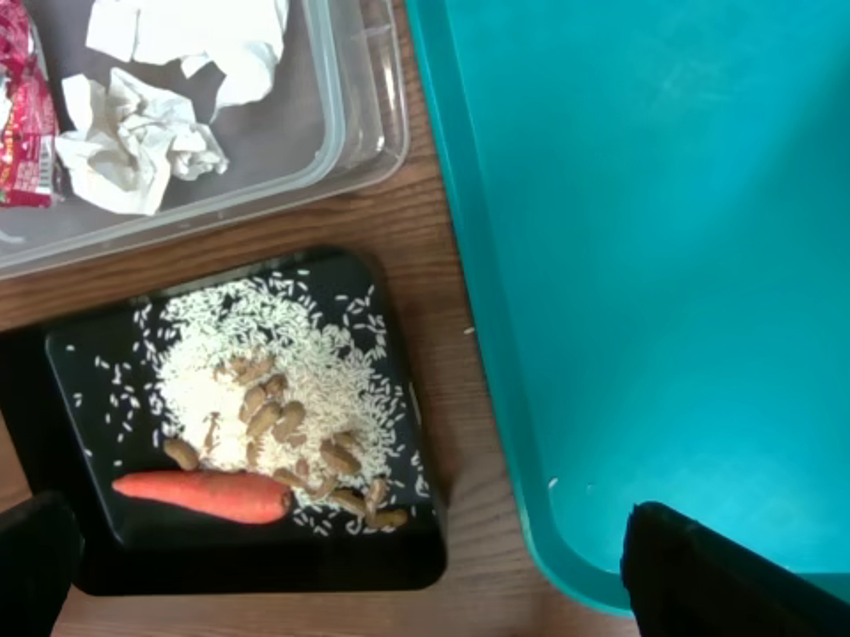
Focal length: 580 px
Centering the claw on the black tray seen at (x=163, y=549) means moving it 13.3 cm left and 25.1 cm down.
Centering the claw on the red wrapper seen at (x=9, y=130) means moving it 19.8 cm left and 2.6 cm up.
Along the gripper's pointing direction, the black tray seen at (x=163, y=549) lies ahead of the fingertips by 22.0 cm.
Depth-wise, along the approach, the red wrapper seen at (x=9, y=130) lies in front of the fingers by 27.3 cm.
